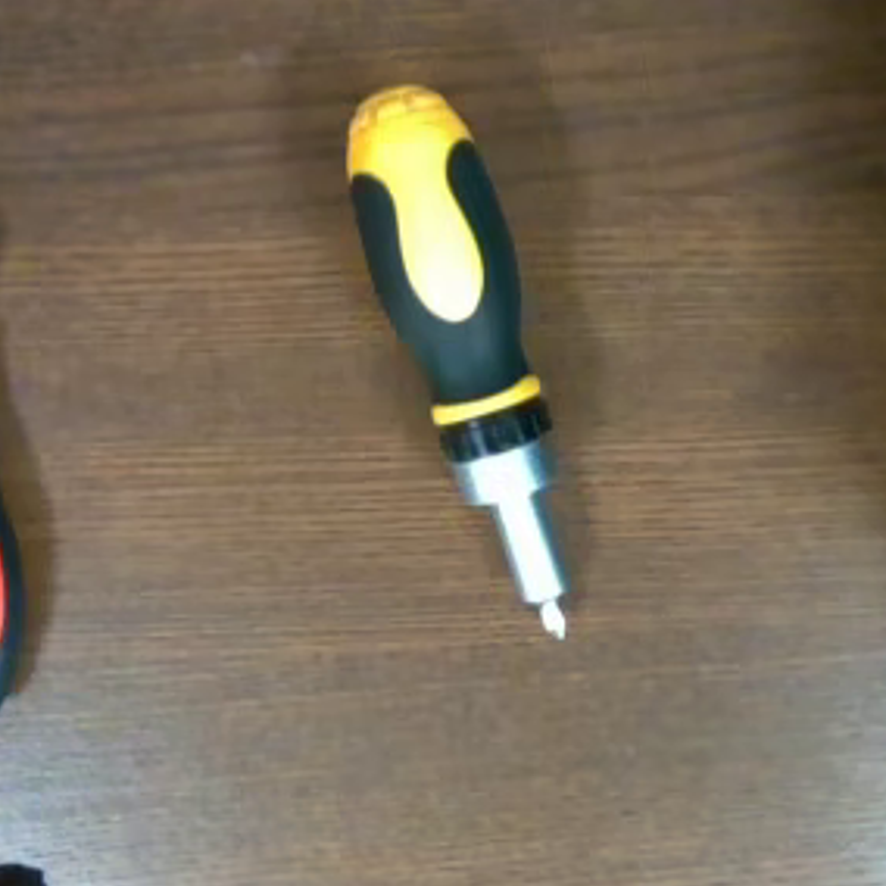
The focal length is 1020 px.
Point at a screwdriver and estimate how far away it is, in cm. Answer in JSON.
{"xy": [425, 201], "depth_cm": 19.7}
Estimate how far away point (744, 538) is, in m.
0.241
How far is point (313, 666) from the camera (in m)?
0.240
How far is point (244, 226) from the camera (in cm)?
22.6
